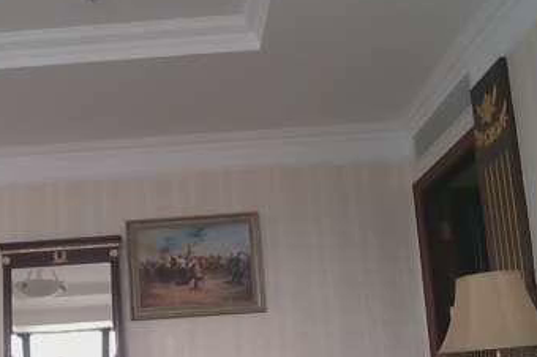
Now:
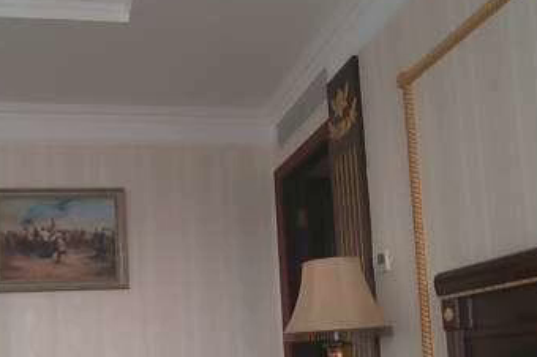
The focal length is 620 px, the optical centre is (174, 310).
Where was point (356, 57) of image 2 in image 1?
[504, 59]
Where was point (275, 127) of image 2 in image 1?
[412, 138]
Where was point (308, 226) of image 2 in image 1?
[455, 239]
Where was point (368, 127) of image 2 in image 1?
[523, 131]
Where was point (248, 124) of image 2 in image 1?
[383, 138]
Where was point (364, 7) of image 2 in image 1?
[511, 5]
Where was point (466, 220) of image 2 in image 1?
out of view
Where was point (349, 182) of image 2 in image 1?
[503, 191]
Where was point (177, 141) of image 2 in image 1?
[309, 161]
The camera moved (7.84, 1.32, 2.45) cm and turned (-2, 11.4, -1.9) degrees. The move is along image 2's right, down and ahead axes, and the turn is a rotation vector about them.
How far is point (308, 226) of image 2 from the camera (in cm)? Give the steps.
Same point in image 1: (455, 239)
Lens distortion: small
With the camera's turn undone = (455, 239) rotated by (2, -11.4, 1.9) degrees = (320, 229)
Shift in x = 320 - 308 = 12 px
Pixels from centre = 320 - 174 = 146 px
Depth = (focal length * move right - pixels from centre * move ahead) / shift = (620 * 7.84 - 146 * 2.45) / 12 = (4860.8 - 357.7) / 12 = 4503.1 / 12 = 375.3 cm
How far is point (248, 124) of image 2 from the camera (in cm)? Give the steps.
Same point in image 1: (383, 138)
Lens distortion: small
With the camera's turn undone = (383, 138) rotated by (2, -11.4, 1.9) degrees = (260, 128)
Shift in x = 260 - 248 = 12 px
Pixels from centre = 260 - 174 = 86 px
Depth = (focal length * move right - pixels from centre * move ahead) / shift = (620 * 7.84 - 86 * 2.45) / 12 = (4860.8 - 210.7) / 12 = 4650.1 / 12 = 387.5 cm
